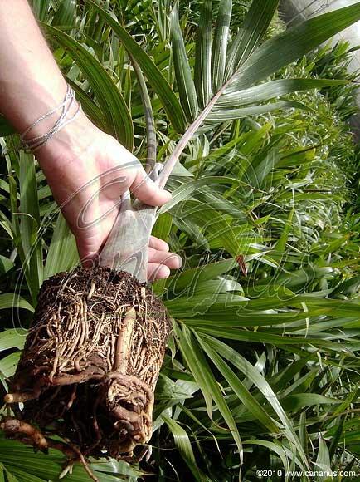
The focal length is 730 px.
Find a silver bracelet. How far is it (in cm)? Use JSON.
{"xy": [56, 125], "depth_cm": 66.7}
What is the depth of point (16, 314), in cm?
83.2
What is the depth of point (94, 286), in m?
0.606
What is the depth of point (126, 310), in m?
0.602
